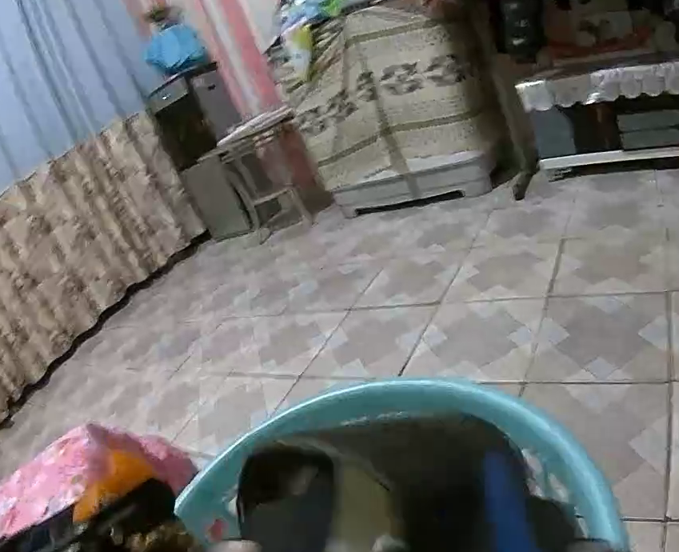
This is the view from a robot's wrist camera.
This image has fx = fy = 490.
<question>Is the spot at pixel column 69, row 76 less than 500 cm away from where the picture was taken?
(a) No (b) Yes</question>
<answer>b</answer>
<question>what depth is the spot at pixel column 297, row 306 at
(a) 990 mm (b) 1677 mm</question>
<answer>b</answer>
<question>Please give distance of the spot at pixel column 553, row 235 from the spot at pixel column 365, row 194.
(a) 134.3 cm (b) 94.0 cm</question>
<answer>b</answer>
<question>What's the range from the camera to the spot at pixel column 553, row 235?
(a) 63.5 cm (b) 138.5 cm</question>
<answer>b</answer>
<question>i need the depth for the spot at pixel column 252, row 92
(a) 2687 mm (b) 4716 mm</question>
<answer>a</answer>
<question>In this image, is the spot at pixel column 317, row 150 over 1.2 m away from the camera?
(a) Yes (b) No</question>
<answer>a</answer>
